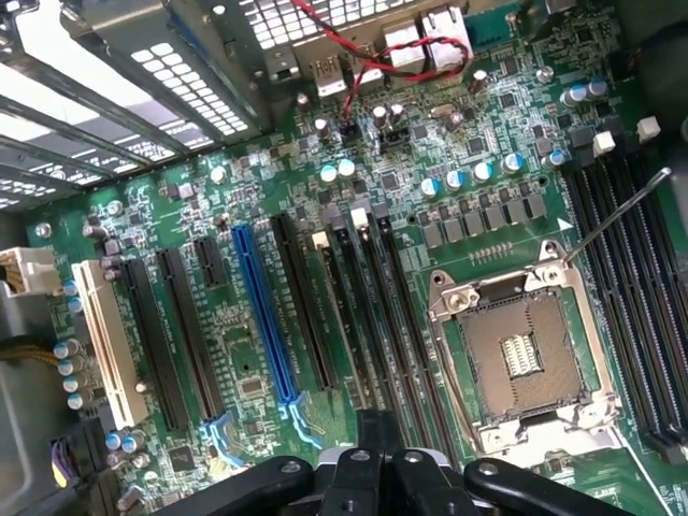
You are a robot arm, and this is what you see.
Q1. For the spot at pixel column 203, row 102 and the processor socket at column 521, row 361, which is farther from the camera? Reply in plain English.
A1. Measured from the camera, the farther of the spot at pixel column 203, row 102 and the processor socket at column 521, row 361 is the processor socket at column 521, row 361.

Q2. Need depth of the spot at pixel column 503, row 109 from the camera. (in cm) Reply in plain English.
A2. The camera's distance to the spot at pixel column 503, row 109 comes out to 20.9 centimeters.

Q3. Is the gap between the camera and the spot at pixel column 644, row 127 smaller than 44 centimeters? True or false?
A3. true

Q4. What's the camera depth reading for the spot at pixel column 518, row 433 in cm? Reply in plain English.
A4. The camera is separated from the spot at pixel column 518, row 433 by 20.6 centimeters.

Q5. Checking: how far is the spot at pixel column 668, row 327 from my camera right now in cm? Reply in plain English.
A5. In this image, the depth of the spot at pixel column 668, row 327 is roughly 20.0 centimeters.

